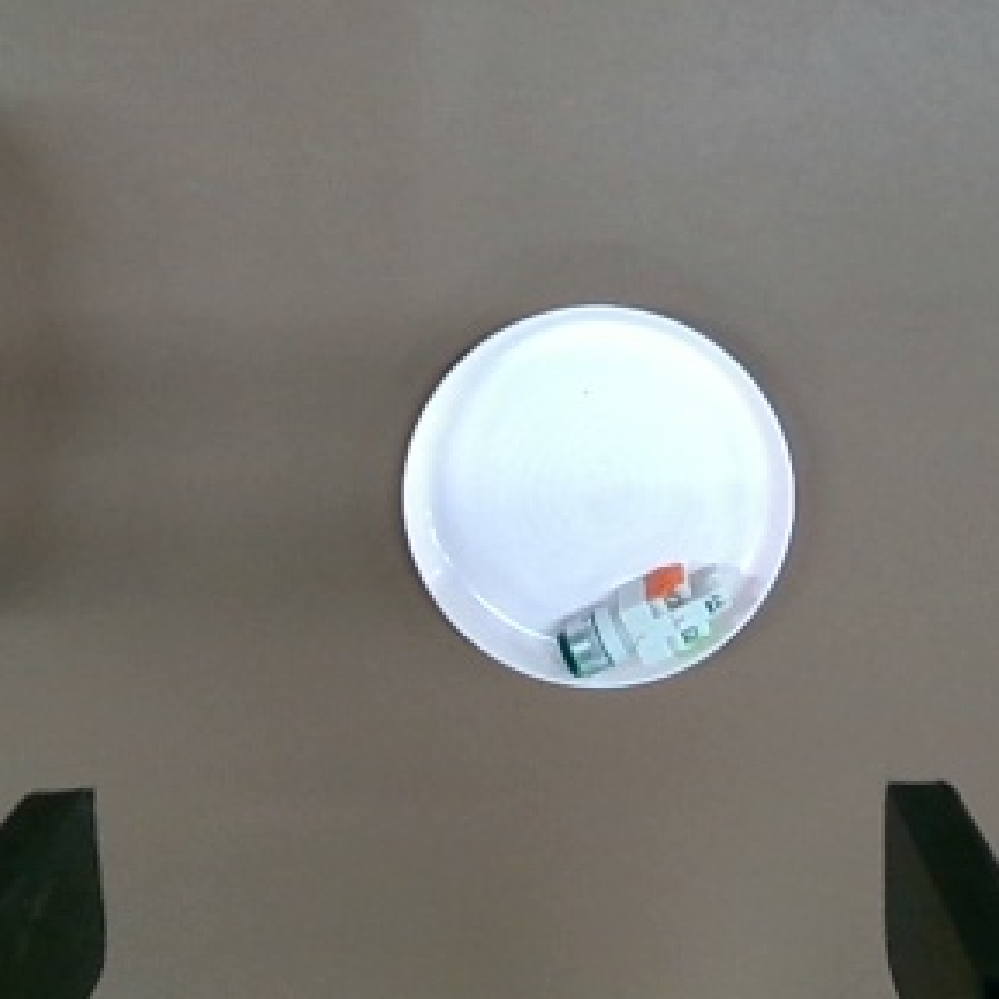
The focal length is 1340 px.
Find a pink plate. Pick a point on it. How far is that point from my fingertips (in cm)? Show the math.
Where the fingertips would meet: pixel (493, 810), depth ≈ 16.4 cm
Pink plate: pixel (599, 489), depth ≈ 64.5 cm
Ahead = object depth - fingertip depth = 64.5 - 16.4 = 48.1 cm
Right of the fingertips ≈ 1.9 cm
Down from the fingertips ≈ 2.0 cm
Distance = sqrt(ahead^2 + right^2 + down^2) = sqrt(48.1^2 + 1.9^2 + 2.0^2) = 48.2 cm
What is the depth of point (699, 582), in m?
0.637
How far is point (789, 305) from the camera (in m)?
0.637
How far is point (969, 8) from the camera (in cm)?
62.0
